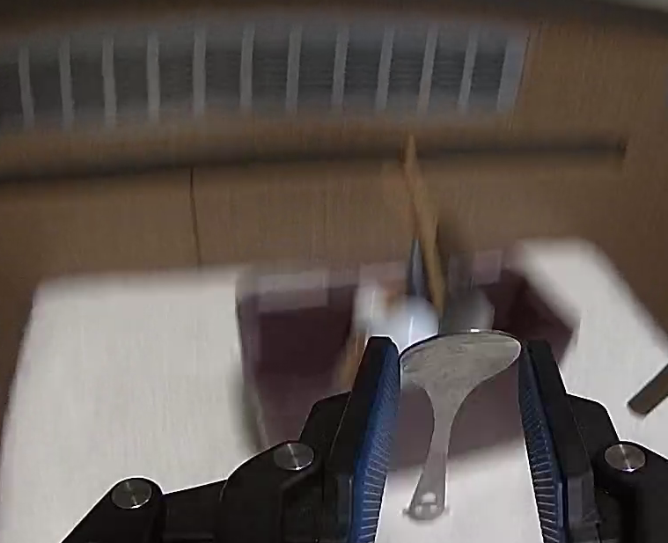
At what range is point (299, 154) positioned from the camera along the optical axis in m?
0.453

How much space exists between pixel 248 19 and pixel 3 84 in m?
0.212

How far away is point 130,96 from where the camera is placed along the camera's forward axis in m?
0.392

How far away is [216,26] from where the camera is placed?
37.3cm

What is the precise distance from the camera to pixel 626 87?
46.3cm

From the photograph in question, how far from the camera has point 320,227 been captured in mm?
497

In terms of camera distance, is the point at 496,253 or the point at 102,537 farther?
the point at 496,253

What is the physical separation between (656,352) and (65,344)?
0.509 meters

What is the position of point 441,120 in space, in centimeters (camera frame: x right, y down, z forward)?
(9.2, -13.2, 45.2)

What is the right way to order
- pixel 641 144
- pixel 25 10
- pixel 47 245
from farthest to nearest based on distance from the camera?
pixel 641 144 → pixel 47 245 → pixel 25 10

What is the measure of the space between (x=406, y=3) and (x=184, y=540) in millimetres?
408

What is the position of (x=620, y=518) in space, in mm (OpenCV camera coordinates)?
(41, 39, 68)

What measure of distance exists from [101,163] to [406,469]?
1.092 feet

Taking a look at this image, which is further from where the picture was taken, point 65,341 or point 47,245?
point 47,245

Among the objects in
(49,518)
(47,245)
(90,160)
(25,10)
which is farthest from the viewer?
(47,245)

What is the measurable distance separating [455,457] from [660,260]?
47.6cm

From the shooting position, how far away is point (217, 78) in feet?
1.305

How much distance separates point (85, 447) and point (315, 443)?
0.315m

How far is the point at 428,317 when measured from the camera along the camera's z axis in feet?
0.977

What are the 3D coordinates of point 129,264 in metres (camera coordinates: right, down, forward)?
(-0.192, -0.002, 0.480)

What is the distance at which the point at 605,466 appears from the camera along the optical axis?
0.075 meters

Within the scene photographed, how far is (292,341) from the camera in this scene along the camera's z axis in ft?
1.077

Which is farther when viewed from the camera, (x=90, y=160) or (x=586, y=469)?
(x=90, y=160)
